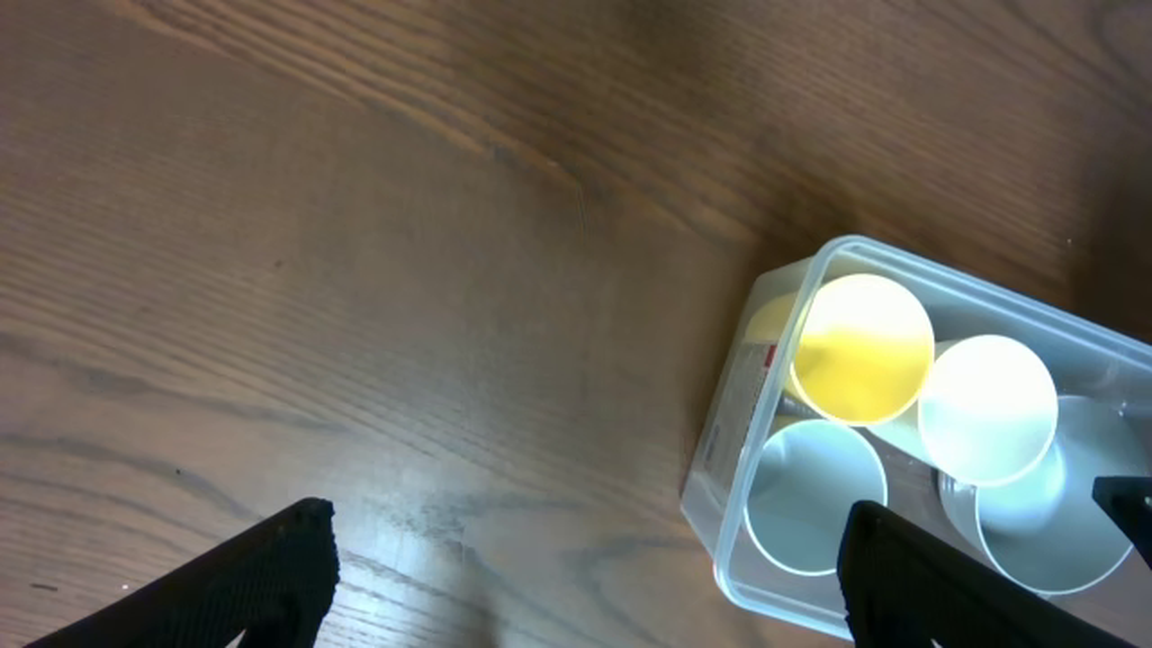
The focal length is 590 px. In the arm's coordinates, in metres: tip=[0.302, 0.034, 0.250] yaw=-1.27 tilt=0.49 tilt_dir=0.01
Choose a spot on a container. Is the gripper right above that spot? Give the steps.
Container: pixel (1098, 360)
Going straight down, the gripper lands at: (511, 388)
Gap right in the image ≈ 0.328 m
Gap up in the image ≈ 0.021 m
Image right, in the arm's axes = (cos(yaw), sin(yaw)) = (cos(-1.27), sin(-1.27)) = (0.296, -0.955)
Image up, in the arm's axes = (-sin(yaw), cos(yaw)) = (0.955, 0.296)
Move = gap right · image right + gap up · image up = 0.328 · (0.296, -0.955) + 0.021 · (0.955, 0.296) = (0.117, -0.307) m
Target = tip + move = (0.302, 0.034) + (0.117, -0.307) = (0.419, -0.273) m
Length of the move = √(0.117² + (-0.307)²) = 0.329 m
Lined up (within 0.02 m)? 0.329 ≥ 0.02, so no
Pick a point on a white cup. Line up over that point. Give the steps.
White cup: pixel (1034, 521)
Going straight down, the gripper lands at: (511, 388)
Gap right in the image ≈ 0.341 m
Gap up in the image ≈ -0.087 m
Image right, in the arm's axes = (cos(yaw), sin(yaw)) = (cos(-1.27), sin(-1.27)) = (0.296, -0.955)
Image up, in the arm's axes = (-sin(yaw), cos(yaw)) = (0.955, 0.296)
Move = gap right · image right + gap up · image up = 0.341 · (0.296, -0.955) + (-0.087) · (0.955, 0.296) = (0.018, -0.351) m
Target = tip + move = (0.302, 0.034) + (0.018, -0.351) = (0.320, -0.317) m
Length of the move = √(0.018² + (-0.351)²) = 0.351 m
Already lined up (within 0.02 m)? 0.351 ≥ 0.02, so no
